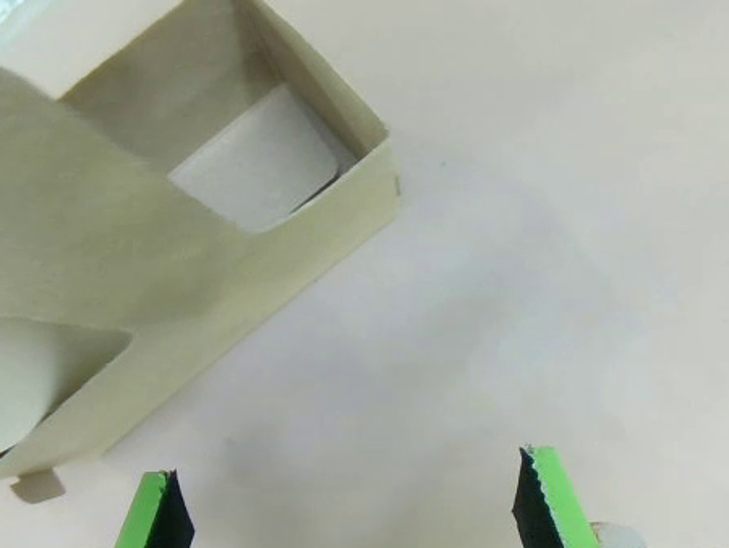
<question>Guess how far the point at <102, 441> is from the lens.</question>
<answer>about 0.232 m</answer>
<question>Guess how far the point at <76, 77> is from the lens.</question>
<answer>about 0.278 m</answer>
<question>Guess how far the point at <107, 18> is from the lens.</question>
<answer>about 0.283 m</answer>
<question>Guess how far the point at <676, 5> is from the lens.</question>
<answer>about 0.256 m</answer>
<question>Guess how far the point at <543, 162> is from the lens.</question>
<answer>about 0.248 m</answer>
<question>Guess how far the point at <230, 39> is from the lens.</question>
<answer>about 0.209 m</answer>
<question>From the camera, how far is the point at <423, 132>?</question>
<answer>about 0.255 m</answer>
